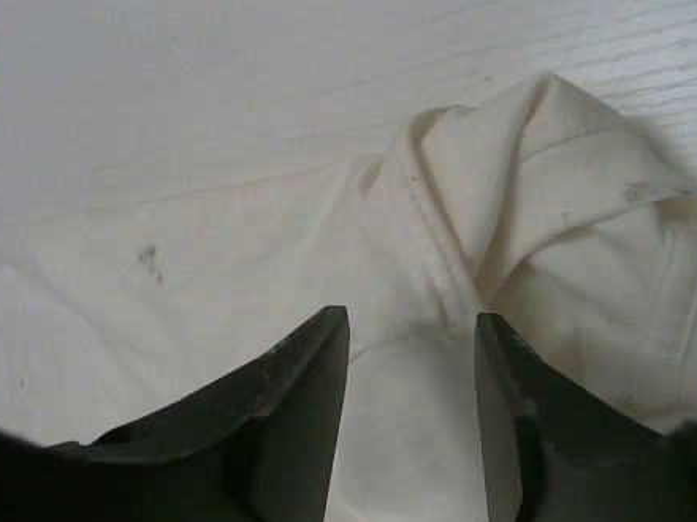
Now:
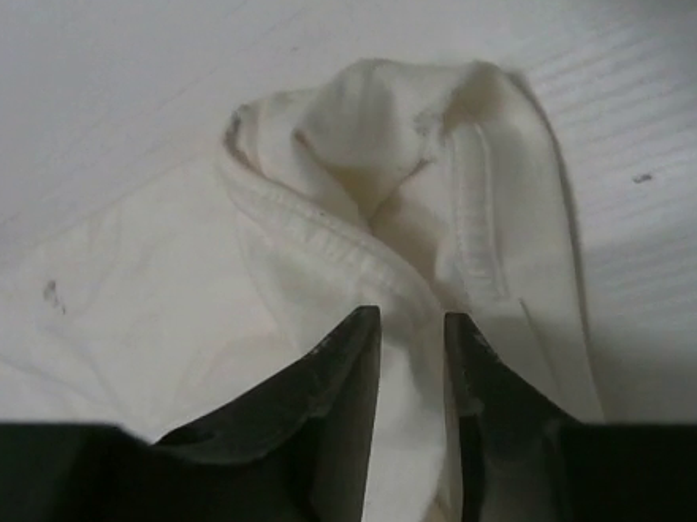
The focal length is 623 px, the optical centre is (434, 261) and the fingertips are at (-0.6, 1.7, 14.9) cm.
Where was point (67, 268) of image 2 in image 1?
[171, 236]
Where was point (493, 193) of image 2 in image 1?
out of view
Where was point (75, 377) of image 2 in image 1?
[155, 349]
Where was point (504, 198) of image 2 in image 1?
out of view
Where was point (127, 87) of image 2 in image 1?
[276, 69]
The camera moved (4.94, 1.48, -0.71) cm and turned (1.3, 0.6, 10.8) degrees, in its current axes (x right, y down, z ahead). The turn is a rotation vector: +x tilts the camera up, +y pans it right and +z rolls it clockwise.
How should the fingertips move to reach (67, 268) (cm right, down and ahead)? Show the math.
Match in image 1: (171, 236)
Lens distortion: small
Without the rotation = (171, 236) rotated by (-1.3, -0.6, -10.8) degrees = (165, 301)
Shift in x = 165 − 67 = 98 px
Pixels from centre = 165 − 434 = -269 px
Depth = (focal length × move right − pixels from centre × move ahead) ÷ shift = (623 × 4.94 − (-269) × (-0.71)) ÷ 98 = (3077.62 − 190.99) ÷ 98 = 2886.63 ÷ 98 = 29.5 cm
Right of the camera ≈ -17.6 cm
Down from the camera ≈ 0.3 cm
From the fingertips = (right, down, depth) − fingertips = (-17.6, 0.3, 29.5) − (-0.6, 1.7, 14.9) = (-17.0, -1.4, 14.6) cm
Between the fingers? no
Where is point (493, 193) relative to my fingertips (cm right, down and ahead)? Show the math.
Match in image 1: out of view, so can't triangulate
Estimated depth ≈ 15.6 cm
Right of the camera = (x − centre x) × depth ÷ focal length = (493 − 434) × 15.6 ÷ 623 = 1.5 cm
Down from the camera = (y − centre y) × depth ÷ focal length = (193 − 261) × 15.6 ÷ 623 = -1.7 cm
From the fingertips = (right, down, depth) − fingertips = (1.5, -1.7, 15.6) − (-0.6, 1.7, 14.9) = (2.1, -3.4, 0.7) cm
Between the fingers? no
